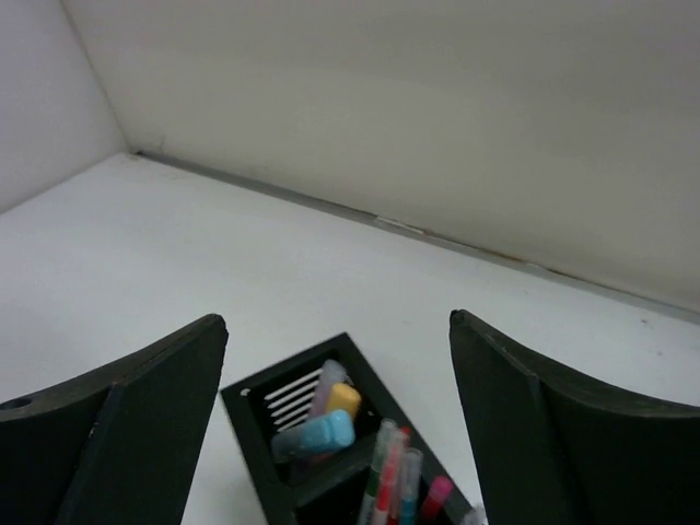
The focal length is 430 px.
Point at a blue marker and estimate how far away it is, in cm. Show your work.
Location: (329, 432)
Edges: (306, 421), (317, 453)
Apparent size = √((317 − 306)² + (453 − 421)²) = 34 px
Physical size ≈ 2.2 cm
Distance from the camera = focal length × physical size ÷ apparent size = 430 × 2.2 ÷ 34 = 27.8 cm
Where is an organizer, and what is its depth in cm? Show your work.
Location: (319, 492)
Edges: (251, 477), (400, 409)
Apparent size = √((400 − 251)² + (477 − 409)²) = 164 px
Physical size ≈ 10.4 cm
Distance from the camera = focal length × physical size ÷ apparent size = 430 × 10.4 ÷ 164 = 27.3 cm
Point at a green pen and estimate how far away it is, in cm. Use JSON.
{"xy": [387, 429], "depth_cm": 25.1}
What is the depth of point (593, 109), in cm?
44.4
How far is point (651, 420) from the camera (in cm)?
5.0
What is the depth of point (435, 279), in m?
0.565
